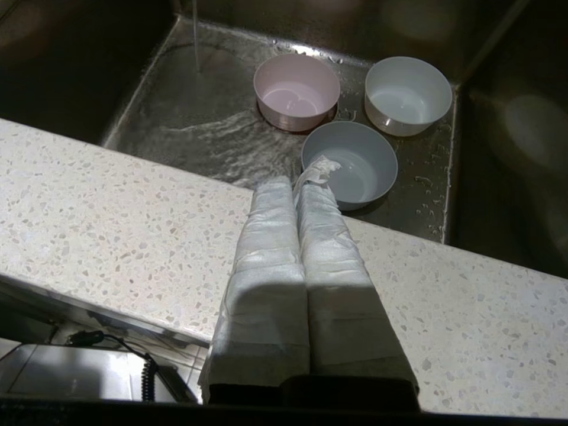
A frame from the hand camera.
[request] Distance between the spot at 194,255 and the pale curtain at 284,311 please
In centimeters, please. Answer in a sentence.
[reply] I can't tell, because I don't see any pale curtain.
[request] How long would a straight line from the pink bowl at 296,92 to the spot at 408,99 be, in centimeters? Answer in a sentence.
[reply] A string stretched from the pink bowl at 296,92 to the spot at 408,99 would measure 16.6 centimeters.
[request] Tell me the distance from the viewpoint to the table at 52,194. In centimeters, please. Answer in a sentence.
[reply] The range from the camera to the table at 52,194 is 23.3 centimeters.
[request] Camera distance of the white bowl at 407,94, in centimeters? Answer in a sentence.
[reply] The white bowl at 407,94 is at a depth of 58.3 centimeters.
